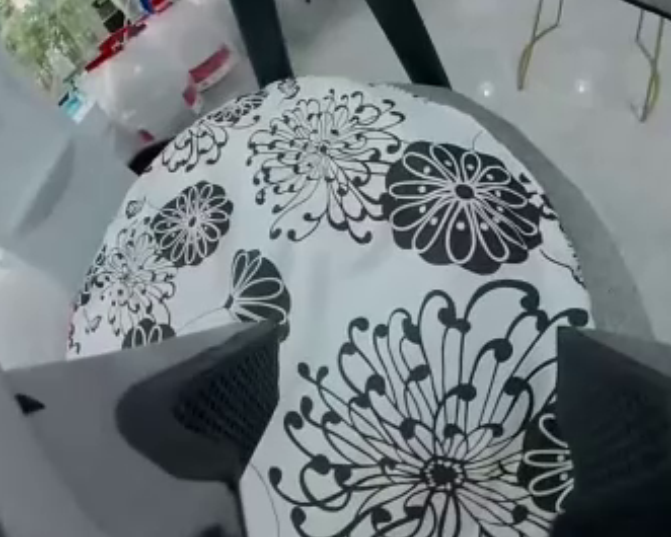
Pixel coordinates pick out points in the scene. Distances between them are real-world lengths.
Between pixel <252, 302> and pixel <226, 17>, the distance is 128 cm.
The vector from pixel <584, 150> to pixel <142, 296> has a length of 88 cm.
Of the pair pixel <355, 41> and pixel <260, 69>, the one farther out is pixel <355, 41>.
The camera depth at pixel <341, 59> is 104 cm.
The distance from the camera to pixel <584, 150> is 56 cm.
Pixel <226, 17> sits 94 cm from the camera.
Between pixel <142, 296> and pixel <252, 302>, the greater distance from the camera belongs to pixel <142, 296>.
The distance of pixel <341, 59> from pixel <260, 69> is about 101 cm.
